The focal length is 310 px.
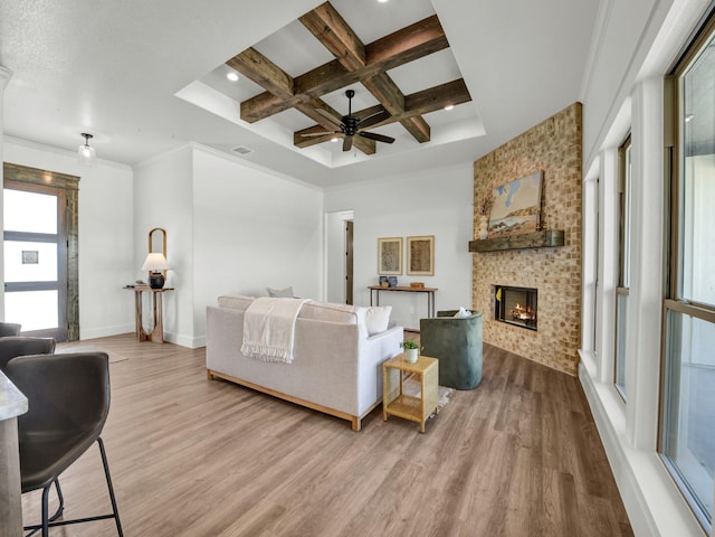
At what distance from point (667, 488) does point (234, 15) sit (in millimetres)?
3712

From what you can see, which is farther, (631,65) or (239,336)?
(239,336)

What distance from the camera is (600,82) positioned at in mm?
2471

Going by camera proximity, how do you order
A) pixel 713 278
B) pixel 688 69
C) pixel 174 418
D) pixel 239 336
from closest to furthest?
pixel 713 278
pixel 688 69
pixel 174 418
pixel 239 336

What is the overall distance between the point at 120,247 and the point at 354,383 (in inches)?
212

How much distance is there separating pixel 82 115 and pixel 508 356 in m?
6.22

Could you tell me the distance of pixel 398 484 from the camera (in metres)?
1.80

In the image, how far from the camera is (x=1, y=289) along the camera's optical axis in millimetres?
2955

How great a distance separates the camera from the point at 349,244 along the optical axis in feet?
27.4

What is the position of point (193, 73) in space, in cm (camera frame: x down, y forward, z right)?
(-185, 297, -155)

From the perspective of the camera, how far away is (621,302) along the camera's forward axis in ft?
8.17

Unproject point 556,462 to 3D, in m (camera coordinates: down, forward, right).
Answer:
(1.24, 2.00, 1.27)

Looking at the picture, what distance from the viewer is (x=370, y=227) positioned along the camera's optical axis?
6652mm

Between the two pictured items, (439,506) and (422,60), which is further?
(422,60)

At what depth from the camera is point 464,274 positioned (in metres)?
5.56

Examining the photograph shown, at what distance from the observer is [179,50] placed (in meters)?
2.65

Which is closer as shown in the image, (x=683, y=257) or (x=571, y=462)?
(x=683, y=257)

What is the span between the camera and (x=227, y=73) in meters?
3.40

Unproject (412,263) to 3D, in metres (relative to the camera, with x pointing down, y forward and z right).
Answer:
(-0.10, 6.12, 1.08)

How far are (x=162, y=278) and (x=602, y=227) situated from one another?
5.57 meters

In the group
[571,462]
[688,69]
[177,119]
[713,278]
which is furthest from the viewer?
[177,119]

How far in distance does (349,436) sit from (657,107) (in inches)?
105

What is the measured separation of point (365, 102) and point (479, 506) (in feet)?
13.7
